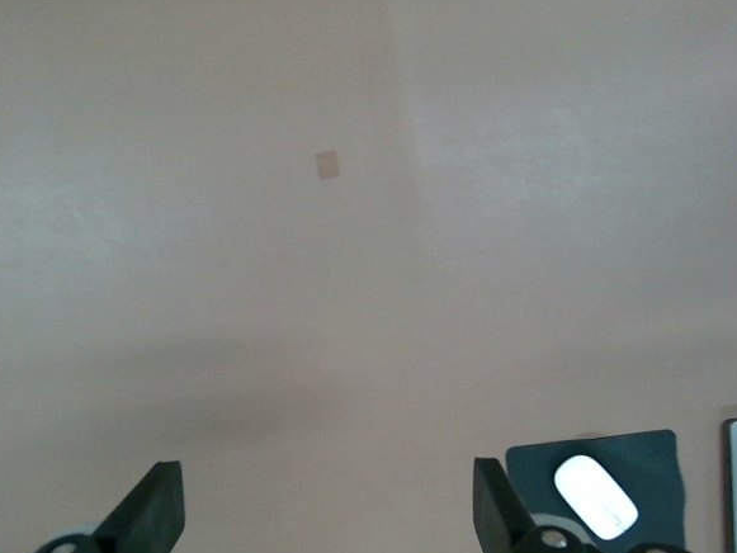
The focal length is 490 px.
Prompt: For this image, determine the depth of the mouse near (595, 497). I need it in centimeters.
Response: About 56.9 cm from the camera.

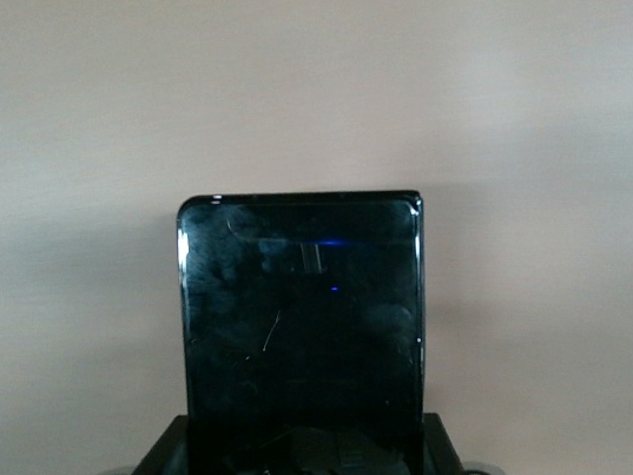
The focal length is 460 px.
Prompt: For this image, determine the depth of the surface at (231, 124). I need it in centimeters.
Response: About 16.8 cm from the camera.

